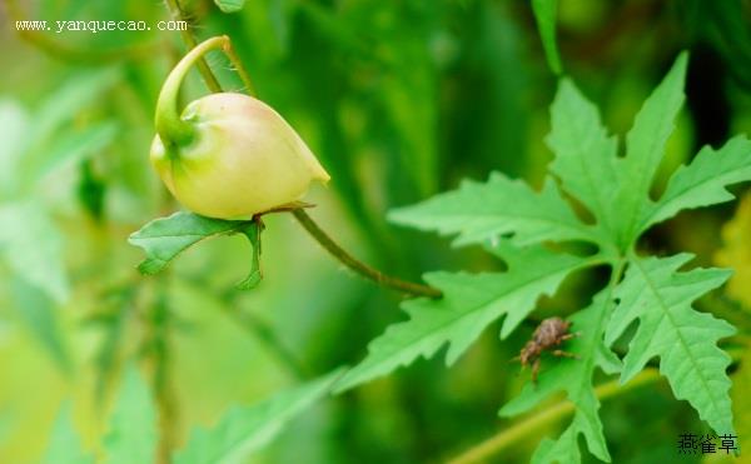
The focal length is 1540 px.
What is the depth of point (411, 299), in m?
0.266
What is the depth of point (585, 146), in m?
0.274
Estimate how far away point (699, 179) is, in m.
0.253
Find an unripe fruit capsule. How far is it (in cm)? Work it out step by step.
Pixel: (228, 151)
Edge pixels: (157, 105), (301, 196)
Apparent size = √((301 − 157)² + (196 − 105)²) = 170 px
True size ≈ 2.5 cm
Distance = focal length × true size / apparent size = 1540 × 2.5 / 170 = 22.6 cm
